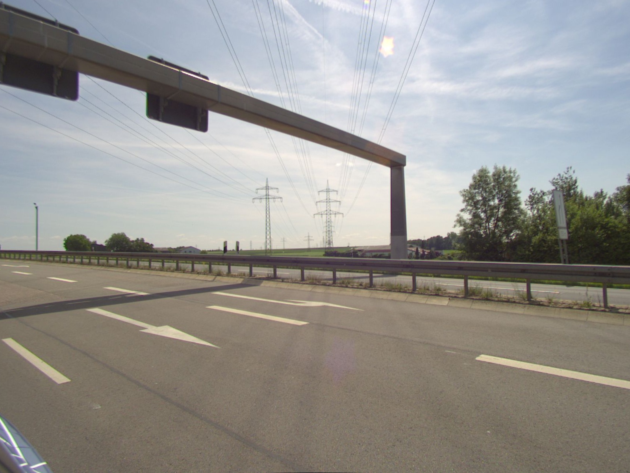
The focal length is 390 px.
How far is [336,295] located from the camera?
10207 mm

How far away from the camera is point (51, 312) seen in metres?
8.52

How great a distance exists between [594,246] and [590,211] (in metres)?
3.11

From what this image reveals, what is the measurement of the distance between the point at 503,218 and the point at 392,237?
18542mm

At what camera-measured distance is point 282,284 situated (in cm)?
1205

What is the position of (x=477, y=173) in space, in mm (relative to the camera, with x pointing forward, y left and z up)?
(37377, -15575, 5887)

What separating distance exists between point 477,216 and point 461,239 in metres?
4.55

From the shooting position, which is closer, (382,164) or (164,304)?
(164,304)

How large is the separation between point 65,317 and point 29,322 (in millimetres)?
653

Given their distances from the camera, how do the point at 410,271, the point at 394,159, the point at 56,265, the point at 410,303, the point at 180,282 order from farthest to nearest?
the point at 56,265, the point at 394,159, the point at 180,282, the point at 410,271, the point at 410,303

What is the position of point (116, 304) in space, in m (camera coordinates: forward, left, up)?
(9.55, 4.80, -1.59)

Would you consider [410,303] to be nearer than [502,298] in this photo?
No

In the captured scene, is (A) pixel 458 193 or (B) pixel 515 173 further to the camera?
(A) pixel 458 193

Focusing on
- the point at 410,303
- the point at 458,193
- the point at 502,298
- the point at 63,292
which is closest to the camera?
the point at 502,298

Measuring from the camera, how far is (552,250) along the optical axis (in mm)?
31411

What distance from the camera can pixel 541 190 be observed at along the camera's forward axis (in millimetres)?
39722

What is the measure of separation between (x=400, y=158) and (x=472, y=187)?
18.4m

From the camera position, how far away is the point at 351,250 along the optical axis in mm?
22544

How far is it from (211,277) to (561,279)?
444 inches

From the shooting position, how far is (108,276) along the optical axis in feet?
58.8

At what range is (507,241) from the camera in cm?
3824

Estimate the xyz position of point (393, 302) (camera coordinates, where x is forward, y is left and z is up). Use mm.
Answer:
(9050, -1818, -1473)

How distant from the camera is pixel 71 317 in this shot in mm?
7906
